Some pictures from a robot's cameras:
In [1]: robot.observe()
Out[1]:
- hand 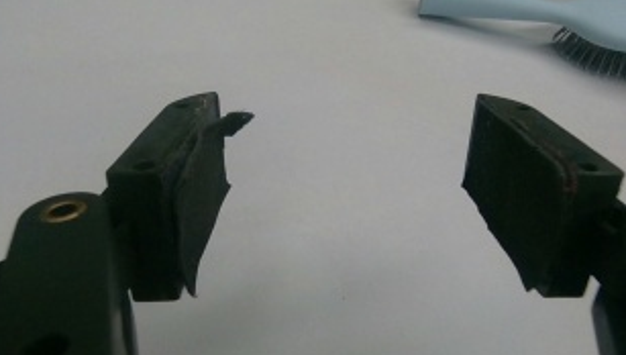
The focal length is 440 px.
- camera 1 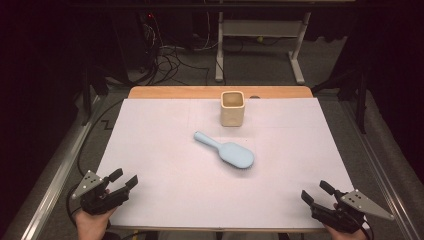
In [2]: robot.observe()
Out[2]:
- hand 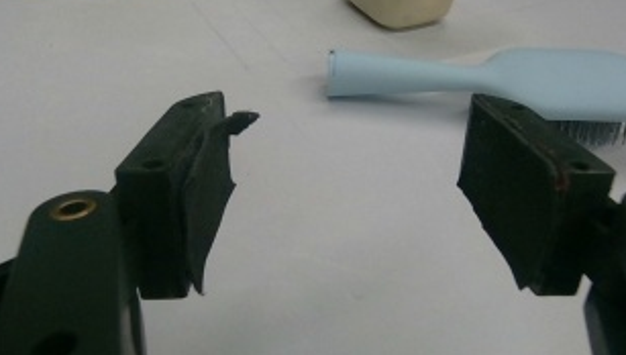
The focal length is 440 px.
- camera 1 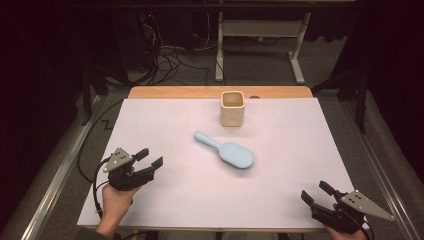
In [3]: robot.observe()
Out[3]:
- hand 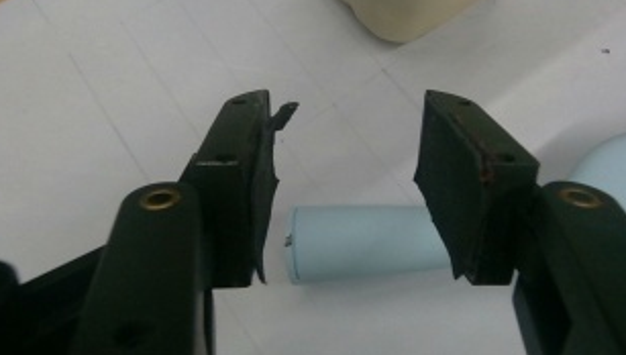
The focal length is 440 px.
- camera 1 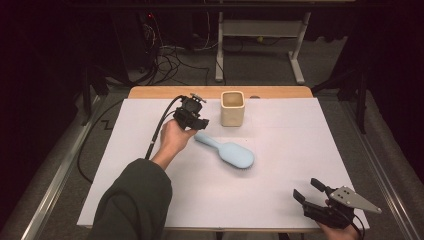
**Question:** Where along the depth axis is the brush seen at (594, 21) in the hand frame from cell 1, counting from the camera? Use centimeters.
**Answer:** About 29.0 cm

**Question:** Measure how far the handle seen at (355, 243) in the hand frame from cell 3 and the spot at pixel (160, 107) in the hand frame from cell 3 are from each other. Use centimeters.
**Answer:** About 11.8 cm

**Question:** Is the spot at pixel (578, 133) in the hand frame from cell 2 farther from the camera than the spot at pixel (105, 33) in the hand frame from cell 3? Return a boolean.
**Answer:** True

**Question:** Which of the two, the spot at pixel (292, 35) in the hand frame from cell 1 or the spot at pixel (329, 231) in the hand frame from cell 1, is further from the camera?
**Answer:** The spot at pixel (292, 35) in the hand frame from cell 1

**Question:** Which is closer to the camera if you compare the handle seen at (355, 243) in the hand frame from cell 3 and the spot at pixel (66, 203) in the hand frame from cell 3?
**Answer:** The handle seen at (355, 243) in the hand frame from cell 3

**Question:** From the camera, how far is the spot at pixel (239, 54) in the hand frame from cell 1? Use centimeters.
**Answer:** About 25.1 cm

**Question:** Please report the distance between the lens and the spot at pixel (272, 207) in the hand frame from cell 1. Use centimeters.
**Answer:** About 18.4 cm

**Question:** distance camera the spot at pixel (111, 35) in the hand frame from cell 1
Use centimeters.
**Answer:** About 24.1 cm

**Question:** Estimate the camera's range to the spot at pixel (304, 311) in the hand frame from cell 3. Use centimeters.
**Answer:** About 18.8 cm

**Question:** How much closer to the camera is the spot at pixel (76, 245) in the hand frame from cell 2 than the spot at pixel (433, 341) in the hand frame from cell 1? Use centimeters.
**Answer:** 9.0 cm

